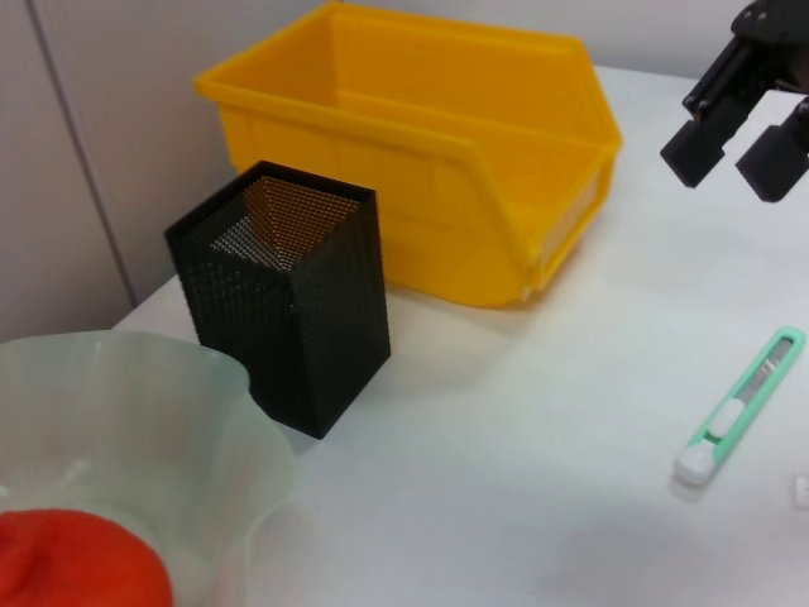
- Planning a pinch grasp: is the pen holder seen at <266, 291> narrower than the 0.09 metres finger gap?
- no
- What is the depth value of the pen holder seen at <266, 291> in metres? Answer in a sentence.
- Seen from the camera, the pen holder seen at <266, 291> lies at a depth of 0.332 metres.
